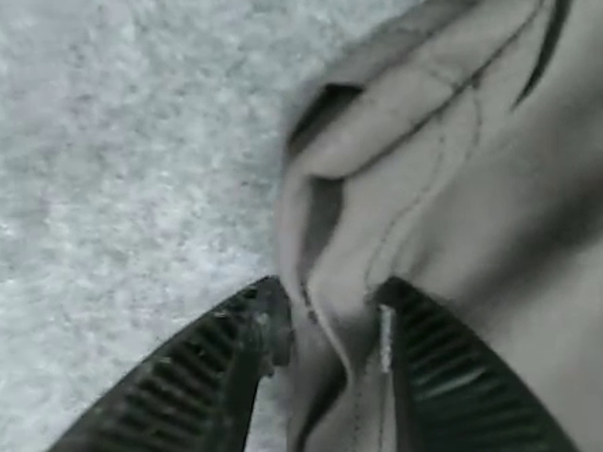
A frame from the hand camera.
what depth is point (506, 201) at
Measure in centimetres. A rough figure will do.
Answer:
Approximately 11 centimetres.
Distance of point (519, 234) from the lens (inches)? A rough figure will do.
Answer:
Approximately 5 inches.
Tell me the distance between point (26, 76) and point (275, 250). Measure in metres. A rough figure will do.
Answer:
Approximately 0.05 metres.
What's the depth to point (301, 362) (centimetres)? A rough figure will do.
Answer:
Approximately 13 centimetres.
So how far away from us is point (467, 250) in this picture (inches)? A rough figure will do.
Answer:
Approximately 5 inches.
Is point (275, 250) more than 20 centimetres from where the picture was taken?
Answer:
No.
